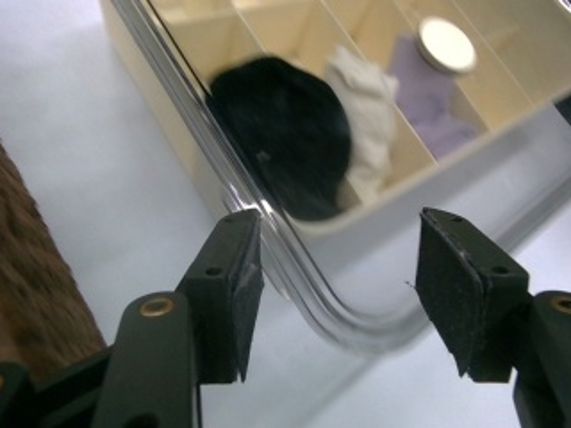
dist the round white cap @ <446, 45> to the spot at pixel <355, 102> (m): 0.069
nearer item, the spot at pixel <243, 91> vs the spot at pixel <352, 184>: spot at pixel <243, 91>
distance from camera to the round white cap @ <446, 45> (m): 0.203
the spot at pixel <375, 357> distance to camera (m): 0.214
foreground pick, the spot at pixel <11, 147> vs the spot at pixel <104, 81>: spot at pixel <11, 147>
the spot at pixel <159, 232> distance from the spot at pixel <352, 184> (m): 0.101
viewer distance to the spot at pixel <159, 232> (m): 0.202
